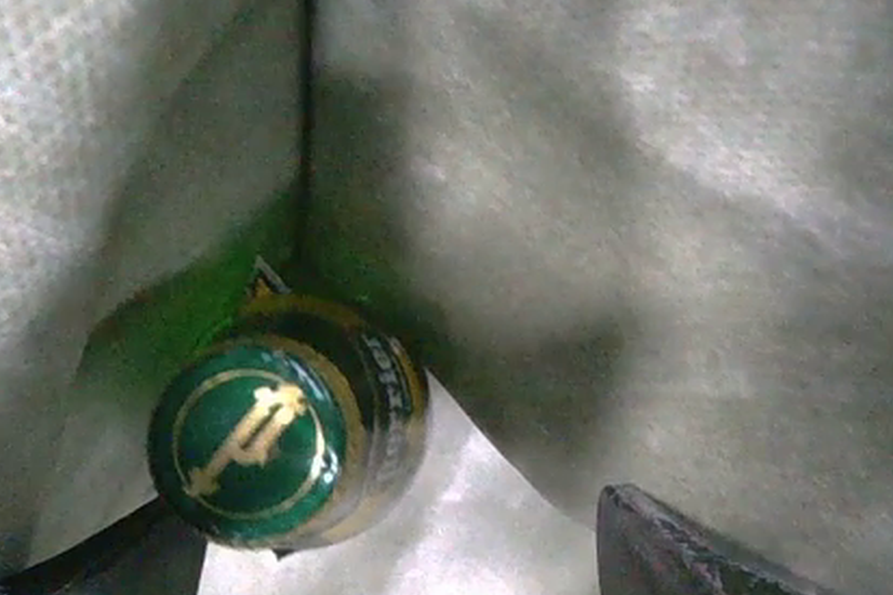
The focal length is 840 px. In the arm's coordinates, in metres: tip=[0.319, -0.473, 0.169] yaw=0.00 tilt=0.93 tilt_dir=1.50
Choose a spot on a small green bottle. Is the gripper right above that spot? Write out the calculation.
Small green bottle: at (290, 435)
Spot straight below the gripper: (394, 494)
Error right in the picture ~ -0.016 m
Error up in the picture ~ 0.011 m
Picture right, in the arm's axes = (cos(yaw), sin(yaw)) = (cos(0.00), sin(0.00)) = (1.000, 0.000)
Picture up, in the arm's axes = (-sin(yaw), cos(yaw)) = (0.000, 1.000)
Move = error right * picture right + error up * picture up = -0.016 * (1.000, 0.000) + 0.011 * (0.000, 1.000) = (-0.016, 0.011) m
Target = tip + move = (0.319, -0.473) + (-0.016, 0.011) = (0.303, -0.462) m
Distance to move = sqrt((-0.016)**2 + 0.011**2) = 0.019 m
Lined up (within 0.02 m)? 0.019 < 0.02, so yes
